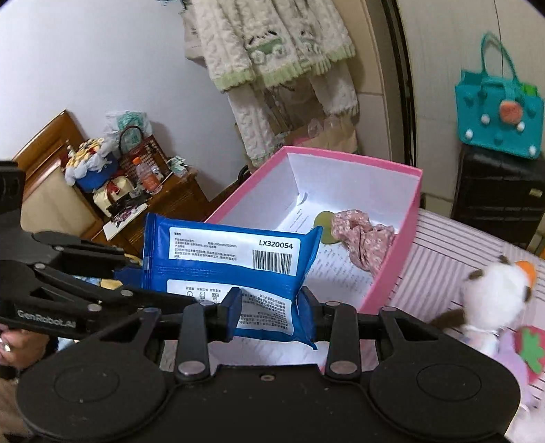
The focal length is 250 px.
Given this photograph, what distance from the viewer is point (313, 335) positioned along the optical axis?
97mm

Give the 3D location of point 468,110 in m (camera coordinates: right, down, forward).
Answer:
(0.569, -0.331, 0.532)

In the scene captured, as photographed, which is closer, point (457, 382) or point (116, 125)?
point (457, 382)

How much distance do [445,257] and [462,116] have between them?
0.564 metres

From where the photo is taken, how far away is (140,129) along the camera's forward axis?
104.4 centimetres

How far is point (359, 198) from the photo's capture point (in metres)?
0.349

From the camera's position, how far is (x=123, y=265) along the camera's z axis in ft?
0.568

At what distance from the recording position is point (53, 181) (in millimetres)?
837

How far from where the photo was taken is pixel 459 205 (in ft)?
2.359

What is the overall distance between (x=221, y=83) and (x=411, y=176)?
0.671 meters

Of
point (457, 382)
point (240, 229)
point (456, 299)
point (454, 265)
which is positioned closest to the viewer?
point (457, 382)

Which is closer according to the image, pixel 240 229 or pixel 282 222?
pixel 240 229

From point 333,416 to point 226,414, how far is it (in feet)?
0.071

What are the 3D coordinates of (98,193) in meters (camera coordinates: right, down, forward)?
(-0.759, -0.133, 0.939)

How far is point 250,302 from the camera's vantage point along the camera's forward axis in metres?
0.148

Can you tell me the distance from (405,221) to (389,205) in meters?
0.104

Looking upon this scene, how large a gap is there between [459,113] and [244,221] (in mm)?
705

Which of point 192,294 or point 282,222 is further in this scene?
point 282,222

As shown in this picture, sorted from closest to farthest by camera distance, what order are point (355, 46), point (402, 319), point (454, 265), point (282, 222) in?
point (402, 319), point (454, 265), point (282, 222), point (355, 46)

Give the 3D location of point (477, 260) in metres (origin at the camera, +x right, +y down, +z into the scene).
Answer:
(0.275, 0.047, 0.261)

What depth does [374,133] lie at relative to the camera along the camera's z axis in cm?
115.1

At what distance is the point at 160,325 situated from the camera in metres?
0.080

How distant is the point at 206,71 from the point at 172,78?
0.200m
